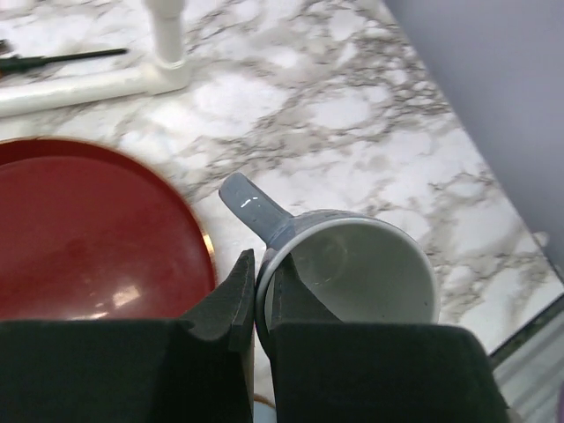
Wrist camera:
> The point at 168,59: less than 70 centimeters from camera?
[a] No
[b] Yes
[b] Yes
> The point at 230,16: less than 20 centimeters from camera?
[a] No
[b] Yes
[a] No
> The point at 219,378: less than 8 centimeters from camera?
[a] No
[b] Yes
[b] Yes
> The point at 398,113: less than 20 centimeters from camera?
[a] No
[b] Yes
[a] No
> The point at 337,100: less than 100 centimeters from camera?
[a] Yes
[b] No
[a] Yes
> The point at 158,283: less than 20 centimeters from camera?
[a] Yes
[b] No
[b] No
